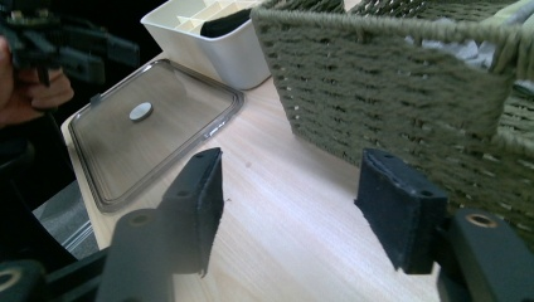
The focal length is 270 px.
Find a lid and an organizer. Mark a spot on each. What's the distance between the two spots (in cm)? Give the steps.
Lid: pixel (144, 122), depth ~ 37.9 cm
Organizer: pixel (377, 91), depth ~ 14.7 cm
Difference across the image ~ 22.9 cm
Depth difference = 37.9 - 14.7 = 23.2 cm
Total distance = sqrt(difference across the image**2 + depth difference**2) = sqrt(22.9**2 + 23.2**2) = 32.6 cm
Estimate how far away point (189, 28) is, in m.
0.474
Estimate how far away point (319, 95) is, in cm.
18.8
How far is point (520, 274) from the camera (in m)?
0.049
